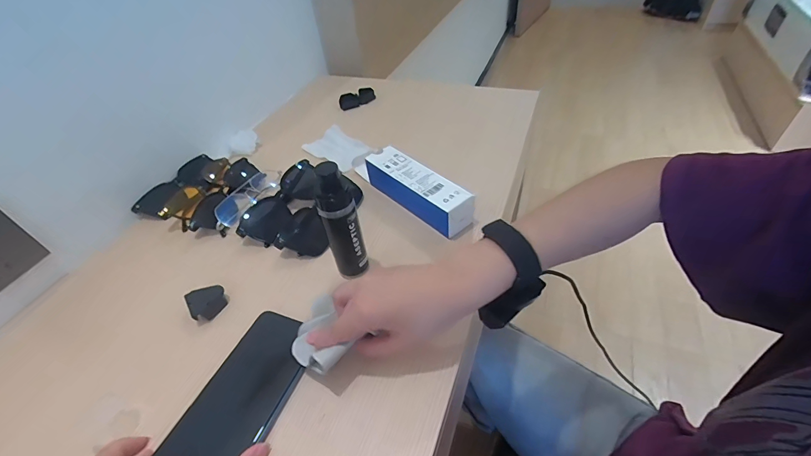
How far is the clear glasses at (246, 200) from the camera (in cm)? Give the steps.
Edges: (218, 224), (277, 172)
Real size ≈ 11.2 cm
Size in pixels = √((277 − 218)² + (224 − 172)²) = 79 px
Focal length ≈ 370 px
Distance = focal length × real size ÷ size in pixels = 370 × 11.2 ÷ 79 = 52.5 cm
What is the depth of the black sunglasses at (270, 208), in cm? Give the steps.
Edges: (309, 161), (242, 237)
Real size ≈ 13.8 cm
Size in pixels = √((309 − 242)² + (237 − 161)²) = 101 px
Distance = focal length × real size ÷ size in pixels = 370 × 13.8 ÷ 101 = 50.6 cm
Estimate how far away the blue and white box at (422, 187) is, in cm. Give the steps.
Edges: (370, 154), (471, 224)
Real size ≈ 16.5 cm
Size in pixels = √((471 − 370)² + (224 − 154)²) = 123 px
Distance = focal length × real size ÷ size in pixels = 370 × 16.5 ÷ 123 = 49.6 cm
